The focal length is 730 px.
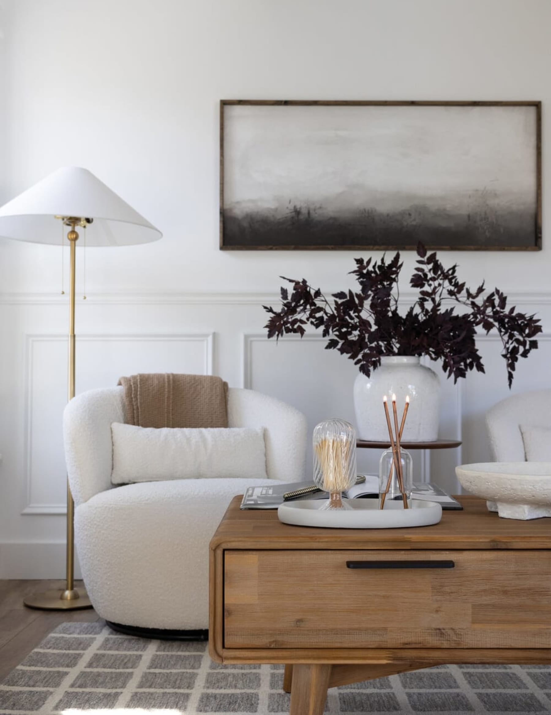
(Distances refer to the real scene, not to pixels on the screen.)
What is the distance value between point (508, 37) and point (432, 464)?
74.9 inches

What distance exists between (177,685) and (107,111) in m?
2.40

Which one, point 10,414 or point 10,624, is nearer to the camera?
point 10,624

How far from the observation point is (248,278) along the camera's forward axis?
320 centimetres

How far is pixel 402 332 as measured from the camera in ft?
8.04

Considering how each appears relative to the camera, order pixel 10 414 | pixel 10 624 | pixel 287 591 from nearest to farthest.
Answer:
pixel 287 591 → pixel 10 624 → pixel 10 414

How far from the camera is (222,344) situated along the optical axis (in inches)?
125

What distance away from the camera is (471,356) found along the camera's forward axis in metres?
2.38

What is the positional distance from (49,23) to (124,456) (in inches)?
79.5

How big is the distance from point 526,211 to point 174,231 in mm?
1531

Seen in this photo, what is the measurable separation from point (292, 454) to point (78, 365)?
1132 millimetres

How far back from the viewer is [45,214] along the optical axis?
8.46ft

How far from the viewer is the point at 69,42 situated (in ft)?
10.6

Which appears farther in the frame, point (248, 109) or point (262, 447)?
point (248, 109)

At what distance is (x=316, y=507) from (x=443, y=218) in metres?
2.08

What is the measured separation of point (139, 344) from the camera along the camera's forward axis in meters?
3.17

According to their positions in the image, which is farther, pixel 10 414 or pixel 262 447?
pixel 10 414

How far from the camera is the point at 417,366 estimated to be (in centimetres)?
250

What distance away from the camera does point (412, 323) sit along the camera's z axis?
246cm

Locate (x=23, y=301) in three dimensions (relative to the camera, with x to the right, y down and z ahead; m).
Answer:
(-1.09, -0.24, 3.15)

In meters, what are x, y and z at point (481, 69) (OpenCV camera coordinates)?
(0.91, -1.26, 3.22)

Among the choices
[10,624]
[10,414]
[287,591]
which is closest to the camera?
[287,591]

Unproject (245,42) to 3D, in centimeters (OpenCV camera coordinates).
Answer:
(-13, -138, 321)
